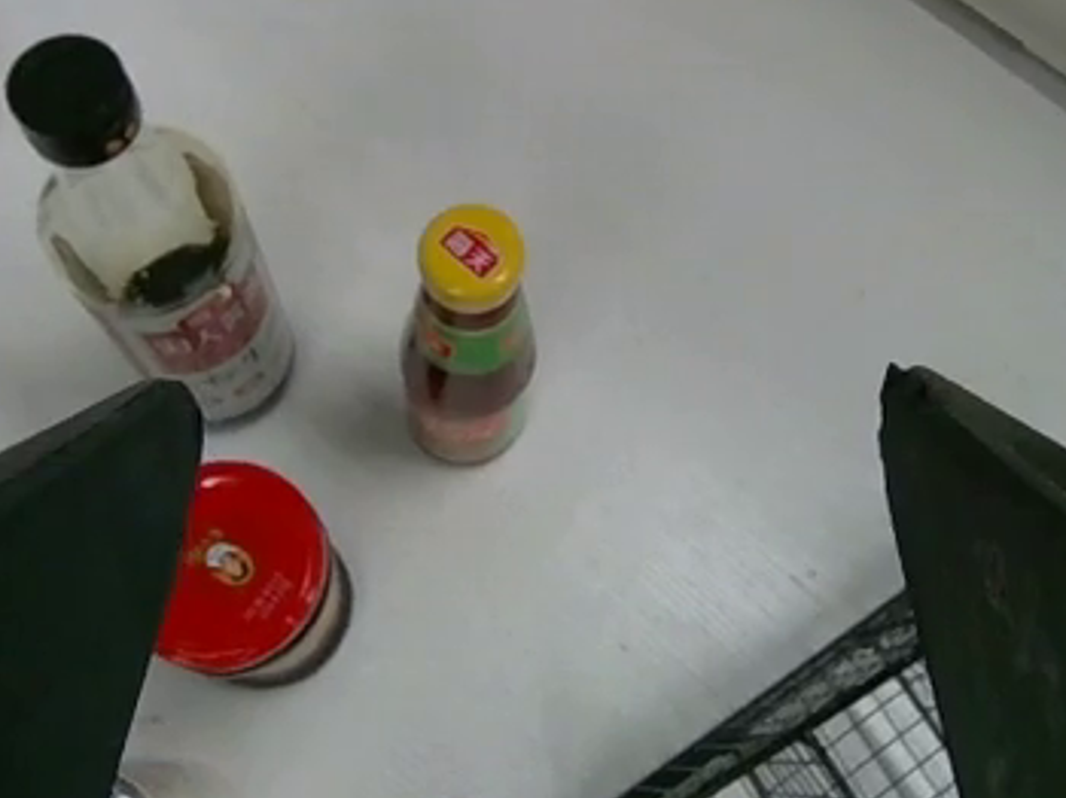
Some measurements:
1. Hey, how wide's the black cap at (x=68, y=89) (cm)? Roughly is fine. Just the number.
3
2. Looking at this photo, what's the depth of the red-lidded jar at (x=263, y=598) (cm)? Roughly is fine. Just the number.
38
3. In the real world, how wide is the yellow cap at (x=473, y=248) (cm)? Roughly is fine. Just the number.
3
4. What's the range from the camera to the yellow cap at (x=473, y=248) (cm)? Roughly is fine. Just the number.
37
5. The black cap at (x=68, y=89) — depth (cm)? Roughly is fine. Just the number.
32
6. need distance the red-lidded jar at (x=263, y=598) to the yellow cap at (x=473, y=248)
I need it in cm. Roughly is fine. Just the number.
13
